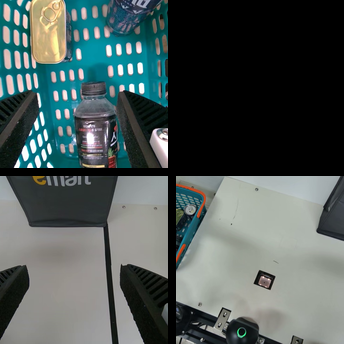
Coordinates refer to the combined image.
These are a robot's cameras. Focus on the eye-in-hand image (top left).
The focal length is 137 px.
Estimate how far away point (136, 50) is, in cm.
24.6
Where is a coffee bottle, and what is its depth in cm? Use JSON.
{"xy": [96, 134], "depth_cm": 19.4}
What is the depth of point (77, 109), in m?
0.212
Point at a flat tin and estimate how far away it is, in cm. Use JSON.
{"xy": [47, 31], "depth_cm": 20.7}
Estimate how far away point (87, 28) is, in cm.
24.8
